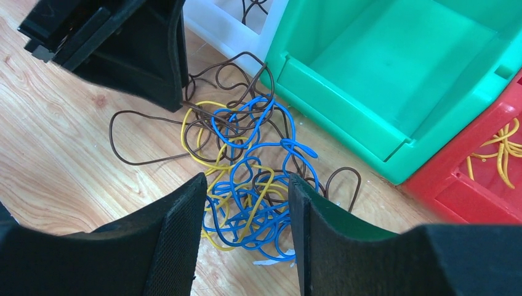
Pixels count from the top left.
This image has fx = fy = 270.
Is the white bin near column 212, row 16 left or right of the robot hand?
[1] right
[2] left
2
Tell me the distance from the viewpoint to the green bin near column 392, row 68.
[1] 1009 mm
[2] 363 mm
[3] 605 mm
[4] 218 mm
4
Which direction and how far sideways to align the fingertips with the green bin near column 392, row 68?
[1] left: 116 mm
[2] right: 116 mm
2
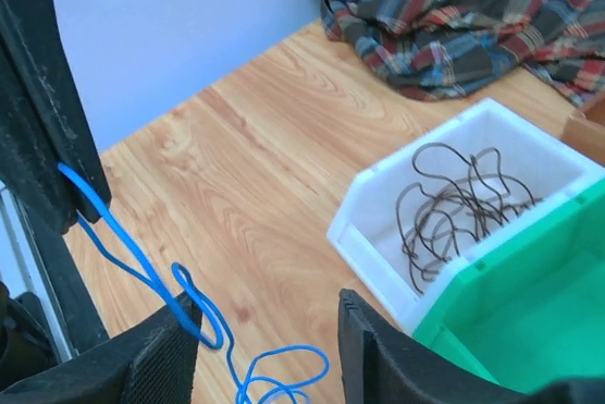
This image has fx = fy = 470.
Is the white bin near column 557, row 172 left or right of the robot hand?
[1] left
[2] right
2
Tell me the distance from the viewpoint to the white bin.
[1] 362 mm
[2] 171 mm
1
